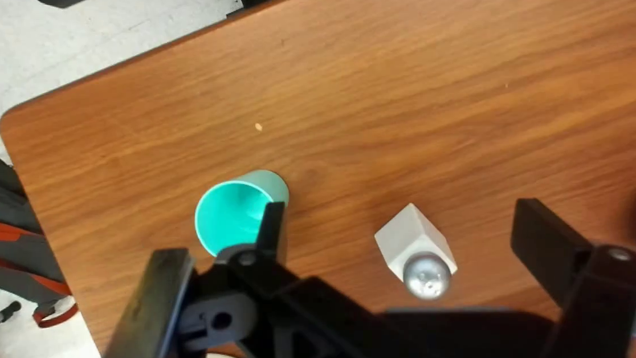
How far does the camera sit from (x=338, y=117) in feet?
0.936

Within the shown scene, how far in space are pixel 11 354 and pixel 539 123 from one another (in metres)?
1.541

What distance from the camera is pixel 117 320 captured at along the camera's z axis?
1.085 ft

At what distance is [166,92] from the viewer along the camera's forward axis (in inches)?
11.65

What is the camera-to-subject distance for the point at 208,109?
0.967 feet

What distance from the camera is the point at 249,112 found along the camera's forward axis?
0.292 metres

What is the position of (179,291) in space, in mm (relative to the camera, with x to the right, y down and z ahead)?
(-32, 26, 99)

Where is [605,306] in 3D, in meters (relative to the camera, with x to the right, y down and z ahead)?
(0.062, 0.027, 0.089)

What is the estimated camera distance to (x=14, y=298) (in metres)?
1.217

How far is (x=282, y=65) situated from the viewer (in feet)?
0.930

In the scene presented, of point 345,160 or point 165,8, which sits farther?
point 165,8

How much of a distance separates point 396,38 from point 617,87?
144 mm

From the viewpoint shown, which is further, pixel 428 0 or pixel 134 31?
pixel 134 31

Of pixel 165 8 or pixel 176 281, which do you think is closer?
pixel 176 281

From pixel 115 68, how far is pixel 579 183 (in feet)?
1.082

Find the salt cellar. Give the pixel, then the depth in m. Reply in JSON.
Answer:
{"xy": [415, 239], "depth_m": 0.231}

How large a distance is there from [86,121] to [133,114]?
0.036m

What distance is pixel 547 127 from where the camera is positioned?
0.271 metres
